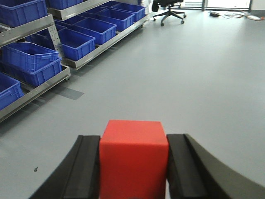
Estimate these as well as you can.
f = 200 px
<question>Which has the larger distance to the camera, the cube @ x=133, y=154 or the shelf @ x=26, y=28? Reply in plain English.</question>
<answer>Looking at the cube @ x=133, y=154 and the shelf @ x=26, y=28, the one further back is the shelf.</answer>
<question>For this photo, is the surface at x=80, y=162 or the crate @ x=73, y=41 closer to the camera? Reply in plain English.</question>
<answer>Of the surface at x=80, y=162 and the crate @ x=73, y=41, the lower depth value goes to the surface at x=80, y=162.</answer>
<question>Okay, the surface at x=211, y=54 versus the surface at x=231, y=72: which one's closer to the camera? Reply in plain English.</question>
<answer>Between the surface at x=211, y=54 and the surface at x=231, y=72, the one that comes first in depth is the surface at x=231, y=72.</answer>
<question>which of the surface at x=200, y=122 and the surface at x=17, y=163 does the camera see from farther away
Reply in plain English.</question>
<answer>From the camera's viewpoint, the farther of the surface at x=200, y=122 and the surface at x=17, y=163 is the surface at x=200, y=122.</answer>
